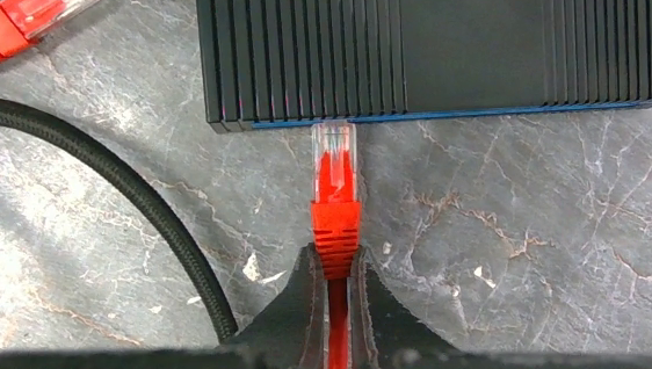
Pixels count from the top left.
**Question:** Camera distance of the point at (444,313)? (in centimeters) Round it.
**Answer:** 16

**Question:** Camera distance of the point at (192,284)? (in centimeters) Round it.
**Answer:** 15

**Question:** Camera distance of the point at (455,5)? (in centimeters) Round it.
**Answer:** 13

**Question:** Camera distance of the point at (52,94)? (in centimeters) Round it.
**Answer:** 15

**Question:** Camera distance of the point at (456,335)? (in centimeters) Round it.
**Answer:** 16

**Question:** Camera distance of the point at (43,173)? (in centimeters) Round it.
**Answer:** 15

**Question:** Can you tell how far the point at (606,36) is from the camera? (in centimeters) Round it.
**Answer:** 13

